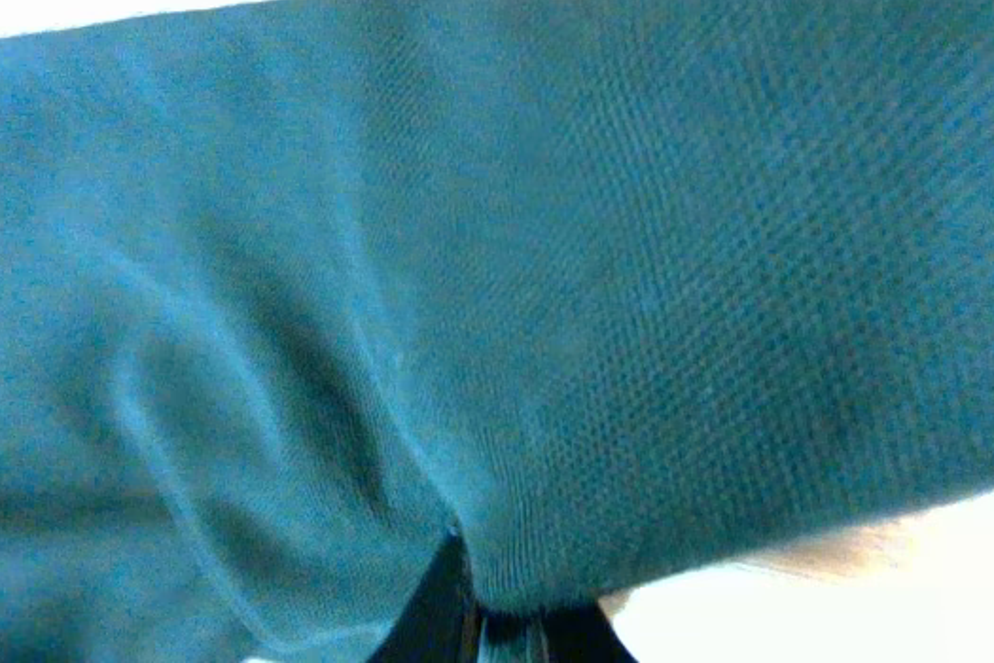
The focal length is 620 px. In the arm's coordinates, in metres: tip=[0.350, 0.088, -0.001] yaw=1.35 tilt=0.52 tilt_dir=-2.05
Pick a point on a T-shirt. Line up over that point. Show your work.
T-shirt: at (470, 302)
Spot straight below the gripper: (543, 510)
Gap right in the picture ~ -0.013 m
Gap up in the picture ~ 0.035 m
Picture right, in the arm's axes = (cos(yaw), sin(yaw)) = (cos(1.35), sin(1.35)) = (0.219, 0.976)
Picture up, in the arm's axes = (-sin(yaw), cos(yaw)) = (-0.976, 0.219)
Move = gap right * picture right + gap up * picture up = -0.013 * (0.219, 0.976) + 0.035 * (-0.976, 0.219) = (-0.037, -0.005) m
New position = tip + move = (0.350, 0.088) + (-0.037, -0.005) = (0.313, 0.083) m
Distance to move = sqrt((-0.037)**2 + (-0.005)**2) = 0.037 m
Already lined up (within 0.02 m)? 0.037 >= 0.02, so no
